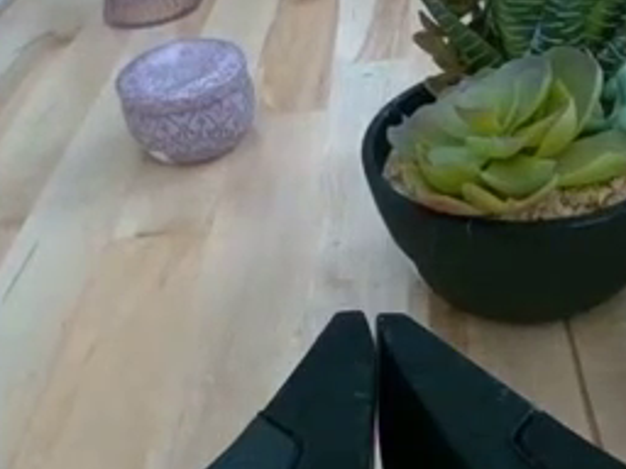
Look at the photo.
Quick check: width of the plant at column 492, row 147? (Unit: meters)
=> 0.058 m.
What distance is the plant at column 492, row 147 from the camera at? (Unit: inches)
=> 8.7 in.
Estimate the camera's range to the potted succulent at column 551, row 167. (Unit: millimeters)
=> 216 mm.
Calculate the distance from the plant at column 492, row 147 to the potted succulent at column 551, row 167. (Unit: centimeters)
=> 1.7 cm.
